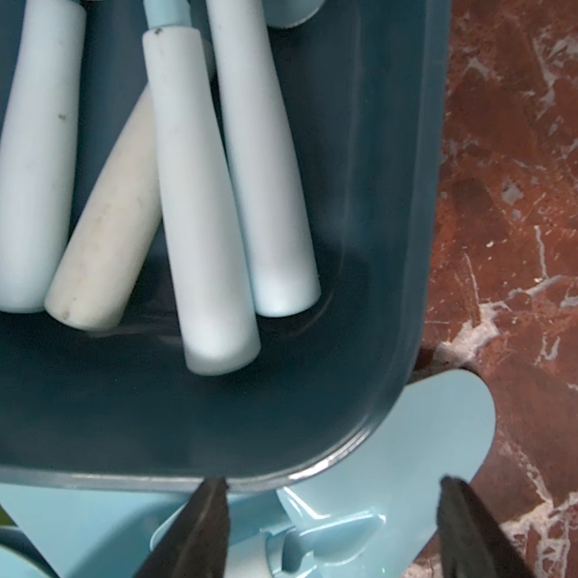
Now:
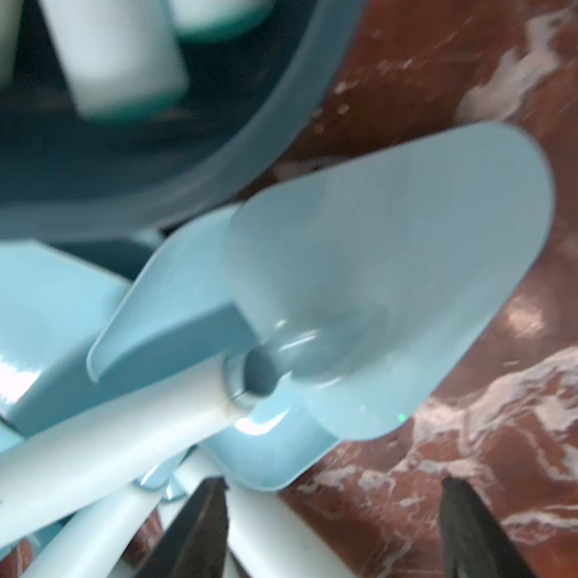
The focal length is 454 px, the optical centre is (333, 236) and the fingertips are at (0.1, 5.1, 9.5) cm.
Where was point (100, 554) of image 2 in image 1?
out of view
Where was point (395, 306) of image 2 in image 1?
[392, 499]
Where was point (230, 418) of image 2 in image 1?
out of view
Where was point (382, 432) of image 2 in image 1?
out of view
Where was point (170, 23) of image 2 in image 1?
[254, 309]
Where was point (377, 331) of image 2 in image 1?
[379, 520]
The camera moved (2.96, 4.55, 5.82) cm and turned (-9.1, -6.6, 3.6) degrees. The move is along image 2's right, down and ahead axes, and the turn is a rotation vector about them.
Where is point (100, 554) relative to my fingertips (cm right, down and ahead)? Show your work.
In image 1: out of view, so can't triangulate
Depth: about 14.8 cm
Right of the camera: about -7.6 cm
Down from the camera: about 9.7 cm
From the fingertips = (right, down, depth) - fingertips = (-7.6, 9.7, 14.8) - (0.1, 5.1, 9.5) = (-7.7, 4.6, 5.3) cm
Is that point where the fingertips would close? no
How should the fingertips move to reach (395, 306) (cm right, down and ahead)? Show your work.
In image 1: (392, 499)
Lens distortion: small, but non-square pixels can throw off triangulation
Depth: about 11.7 cm
Right of the camera = (x - centre x) * depth / focal length = (395 - 333) * 11.7 / 454 = 1.6 cm
Down from the camera = (y - centre y) * depth / focal length = (306 - 236) * 11.7 / 454 = 1.8 cm
From the fingertips = (right, down, depth) - fingertips = (1.6, 1.8, 11.7) - (0.1, 5.1, 9.5) = (1.5, -3.3, 2.2) cm
Is that point where the fingertips would close? no
